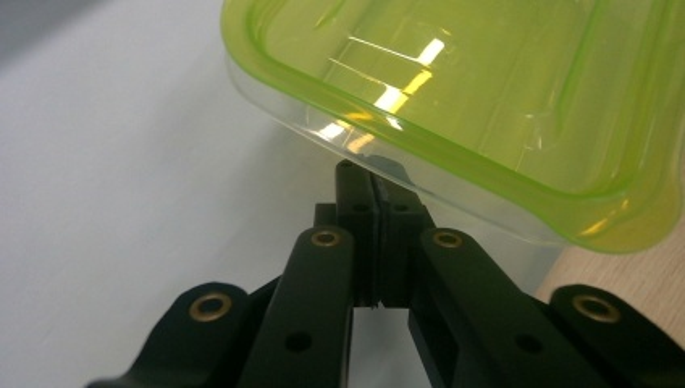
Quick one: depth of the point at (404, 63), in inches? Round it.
6 in
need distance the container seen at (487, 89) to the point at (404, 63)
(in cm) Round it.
4 cm
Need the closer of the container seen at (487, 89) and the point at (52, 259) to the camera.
The point at (52, 259)
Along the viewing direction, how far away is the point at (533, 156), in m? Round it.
0.14 m
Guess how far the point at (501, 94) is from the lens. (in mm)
146 mm
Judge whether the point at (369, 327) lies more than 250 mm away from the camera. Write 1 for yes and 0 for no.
0
